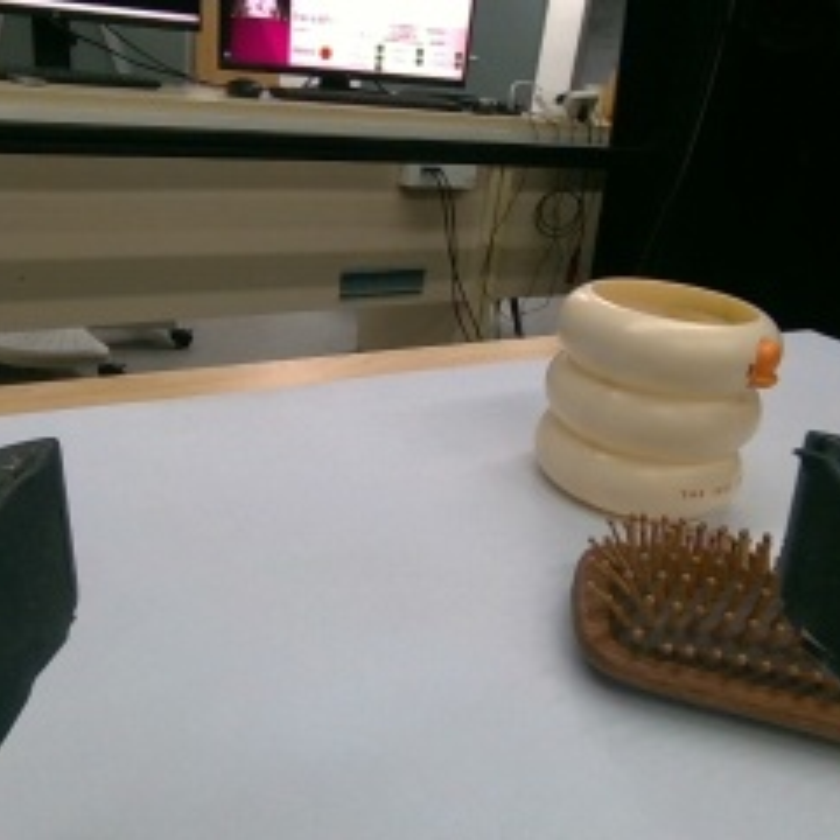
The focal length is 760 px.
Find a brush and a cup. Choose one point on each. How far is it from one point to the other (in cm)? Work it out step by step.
Brush: pixel (698, 614), depth ~ 26.0 cm
Cup: pixel (656, 397), depth ~ 33.7 cm
Gap across the image ~ 7.9 cm
Depth gap = 33.7 - 26.0 = 7.7 cm
Distance = sqrt(gap across the image**2 + depth gap**2) = sqrt(7.9**2 + 7.7**2) = 11.0 cm
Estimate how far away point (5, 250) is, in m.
1.347
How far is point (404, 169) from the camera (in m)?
1.610
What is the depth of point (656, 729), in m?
0.245
